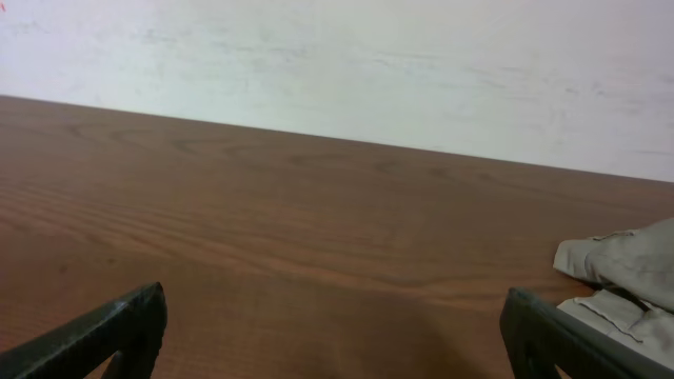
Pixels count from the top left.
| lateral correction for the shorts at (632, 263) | right |
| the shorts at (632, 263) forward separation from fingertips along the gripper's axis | 18.9 centimeters |
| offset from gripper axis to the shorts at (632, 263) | right 27.8 centimeters, down 12.5 centimeters |
